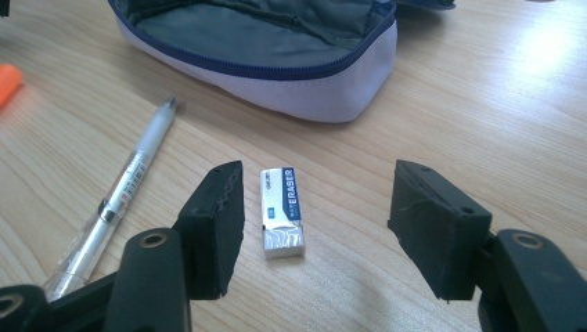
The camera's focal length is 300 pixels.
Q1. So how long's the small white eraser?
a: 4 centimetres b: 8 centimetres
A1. a: 4 centimetres

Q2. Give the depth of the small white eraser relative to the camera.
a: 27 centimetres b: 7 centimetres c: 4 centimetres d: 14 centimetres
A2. d: 14 centimetres

